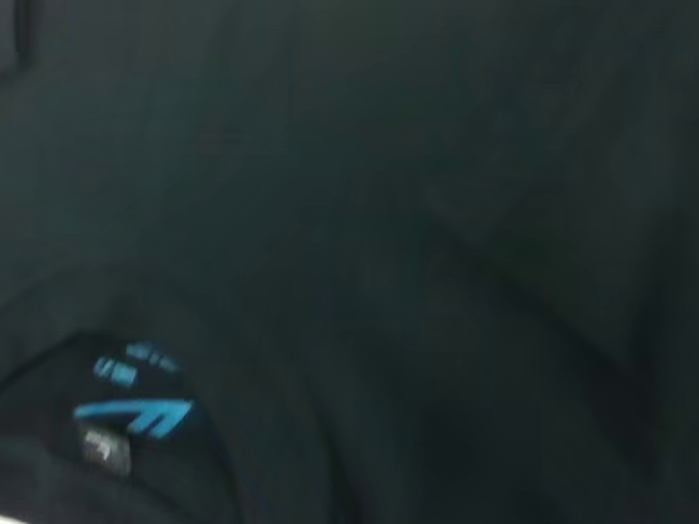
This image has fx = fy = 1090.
The scene depth at point (523, 269) is 0.251 m.
Of point (494, 269) and point (92, 494), the more distant from the viewpoint is point (92, 494).
Point (674, 40) is at a depth of 0.238 m.
The photo places point (660, 60) at a depth of 0.240 m.
